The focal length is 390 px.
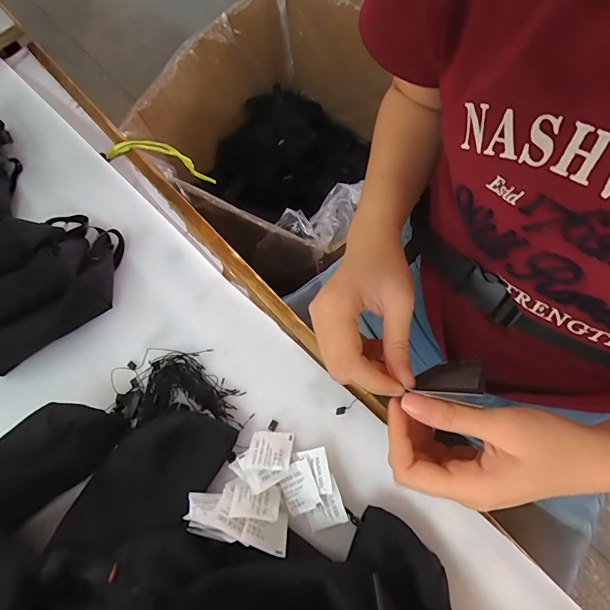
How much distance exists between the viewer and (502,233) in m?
0.264

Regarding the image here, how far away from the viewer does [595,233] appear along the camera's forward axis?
0.221 meters

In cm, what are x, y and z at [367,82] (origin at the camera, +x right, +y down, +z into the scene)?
(18.7, -66.0, 115.5)

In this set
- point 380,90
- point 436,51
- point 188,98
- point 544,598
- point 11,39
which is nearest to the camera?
point 436,51

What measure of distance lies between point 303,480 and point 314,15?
3.771 feet

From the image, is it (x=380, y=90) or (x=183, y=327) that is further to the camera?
(x=380, y=90)

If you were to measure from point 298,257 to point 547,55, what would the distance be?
50.7 centimetres

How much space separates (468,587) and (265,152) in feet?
3.190

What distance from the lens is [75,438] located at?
0.361 metres

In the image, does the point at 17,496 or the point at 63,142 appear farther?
the point at 63,142

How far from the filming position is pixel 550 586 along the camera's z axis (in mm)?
319

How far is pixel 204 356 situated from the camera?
16.80 inches

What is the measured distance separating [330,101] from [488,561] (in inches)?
47.15

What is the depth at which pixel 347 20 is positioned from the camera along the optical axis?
1060mm

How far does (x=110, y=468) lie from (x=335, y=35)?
3.886ft

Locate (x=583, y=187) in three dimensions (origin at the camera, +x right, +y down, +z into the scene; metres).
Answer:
(0.157, -0.066, 0.219)

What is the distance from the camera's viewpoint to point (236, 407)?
15.88 inches

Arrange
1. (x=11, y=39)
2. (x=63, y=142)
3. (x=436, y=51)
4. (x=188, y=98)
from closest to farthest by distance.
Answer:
(x=436, y=51), (x=63, y=142), (x=11, y=39), (x=188, y=98)

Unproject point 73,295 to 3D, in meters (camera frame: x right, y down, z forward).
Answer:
(-0.249, -0.010, 0.418)

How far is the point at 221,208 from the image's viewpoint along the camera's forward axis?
0.687 m

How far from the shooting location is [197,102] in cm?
94.0

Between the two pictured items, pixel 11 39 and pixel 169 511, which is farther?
pixel 11 39

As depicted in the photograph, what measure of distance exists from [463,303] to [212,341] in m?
0.263
